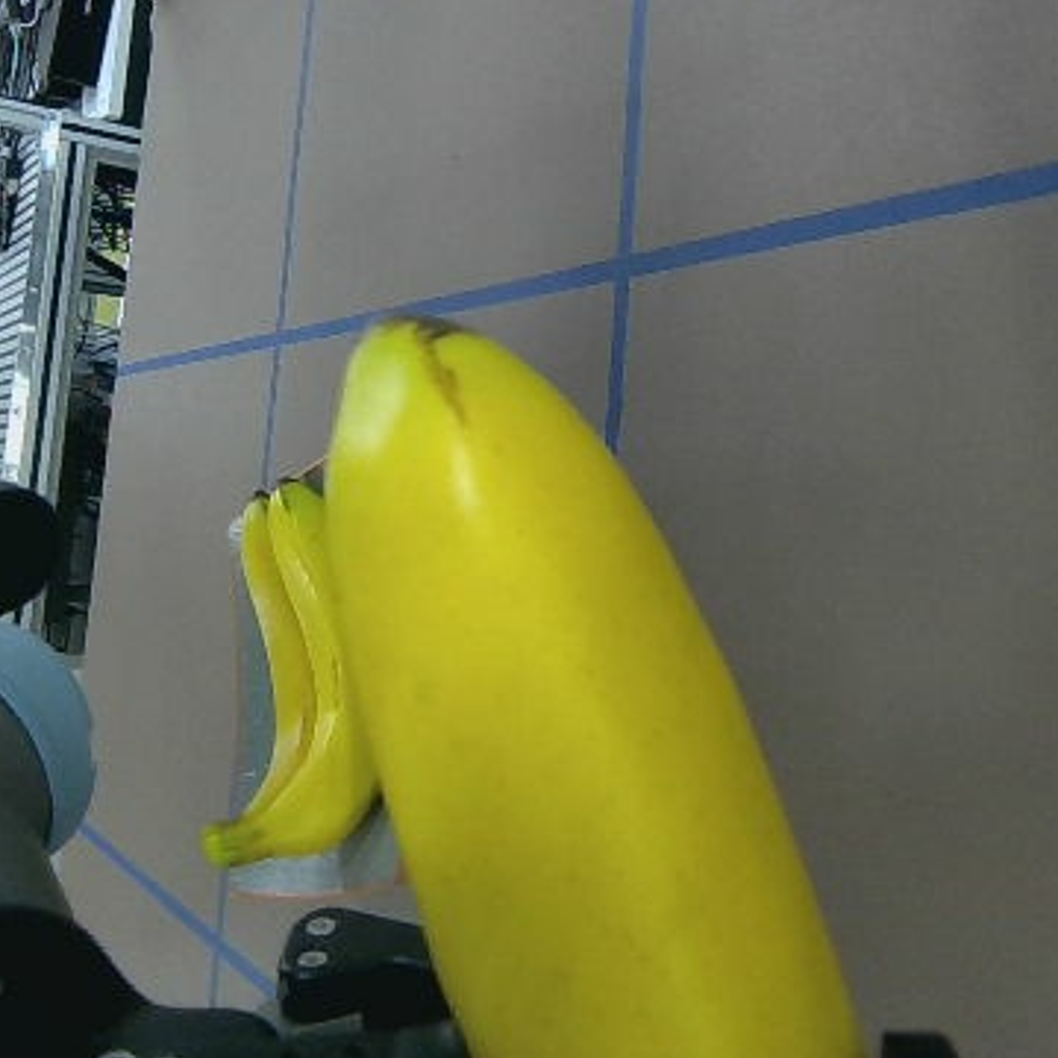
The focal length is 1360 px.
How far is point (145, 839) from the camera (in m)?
1.022
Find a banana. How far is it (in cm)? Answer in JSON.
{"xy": [621, 909], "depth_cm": 13.1}
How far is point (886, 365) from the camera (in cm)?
46.0
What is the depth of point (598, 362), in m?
0.602
